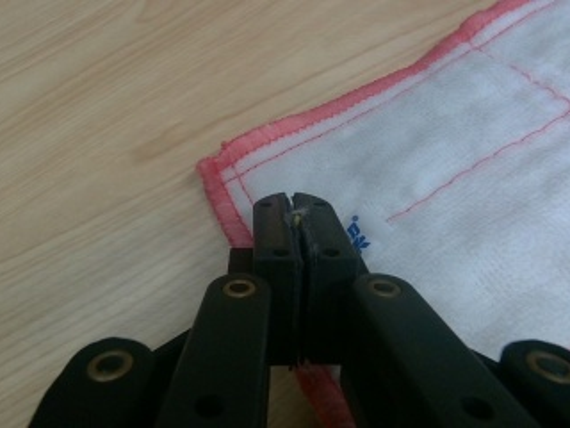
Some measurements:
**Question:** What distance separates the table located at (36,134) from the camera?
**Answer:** 0.130 m

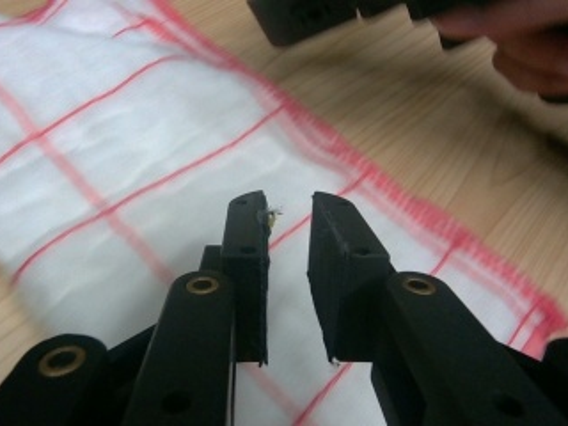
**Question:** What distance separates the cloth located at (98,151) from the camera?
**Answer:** 0.144 m

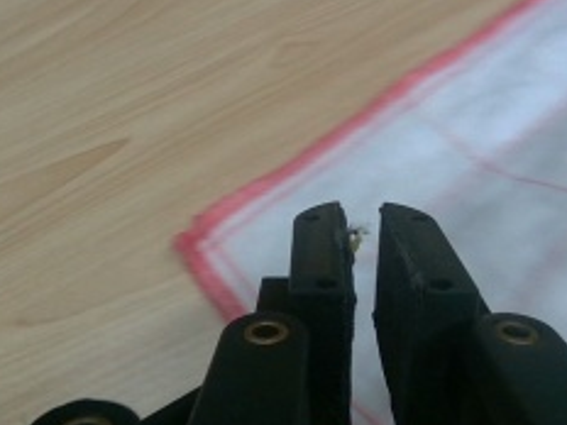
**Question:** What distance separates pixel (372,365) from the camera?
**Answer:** 0.146 m

